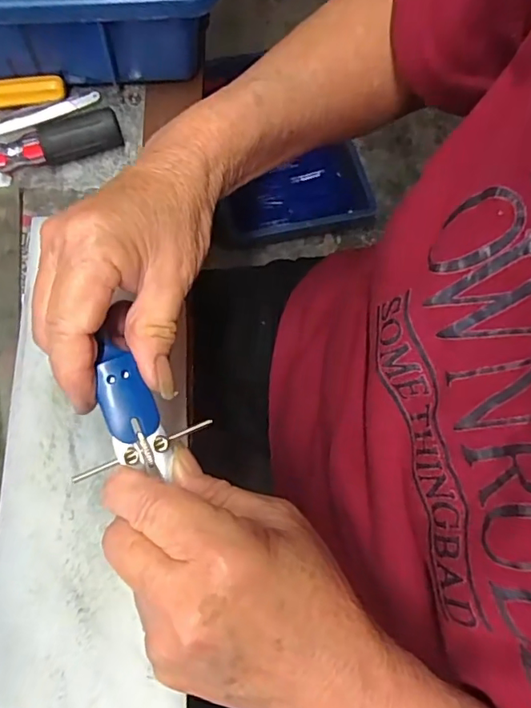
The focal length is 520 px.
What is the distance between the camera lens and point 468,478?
0.645ft

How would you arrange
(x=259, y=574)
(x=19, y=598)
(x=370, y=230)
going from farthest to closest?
(x=370, y=230) → (x=19, y=598) → (x=259, y=574)

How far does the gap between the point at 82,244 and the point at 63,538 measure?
14.7cm

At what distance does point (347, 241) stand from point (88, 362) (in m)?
0.980

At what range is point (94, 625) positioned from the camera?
237mm

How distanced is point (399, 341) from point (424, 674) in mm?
120

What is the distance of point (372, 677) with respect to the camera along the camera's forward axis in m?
0.184

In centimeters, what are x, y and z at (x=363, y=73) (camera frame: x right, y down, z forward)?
(4.7, -13.8, 25.7)

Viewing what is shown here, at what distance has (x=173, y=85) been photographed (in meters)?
0.340

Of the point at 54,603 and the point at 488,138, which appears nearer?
the point at 488,138

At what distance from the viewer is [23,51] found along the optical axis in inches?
11.86

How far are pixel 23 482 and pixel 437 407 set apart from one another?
0.639ft

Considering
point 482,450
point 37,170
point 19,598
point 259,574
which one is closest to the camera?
point 259,574

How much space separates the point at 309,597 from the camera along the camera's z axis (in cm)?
17.8

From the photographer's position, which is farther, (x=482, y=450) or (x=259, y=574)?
(x=482, y=450)

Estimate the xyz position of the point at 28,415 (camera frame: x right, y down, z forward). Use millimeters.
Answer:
(-124, 32, 262)

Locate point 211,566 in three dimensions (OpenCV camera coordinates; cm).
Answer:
(-1.8, 6.7, 16.5)

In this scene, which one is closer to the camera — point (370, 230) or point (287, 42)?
point (287, 42)

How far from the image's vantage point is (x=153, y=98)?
1.117ft

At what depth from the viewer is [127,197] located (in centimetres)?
19.6

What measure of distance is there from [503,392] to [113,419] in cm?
14.1

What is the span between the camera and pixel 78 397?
0.656 feet

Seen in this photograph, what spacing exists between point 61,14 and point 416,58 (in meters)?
0.189
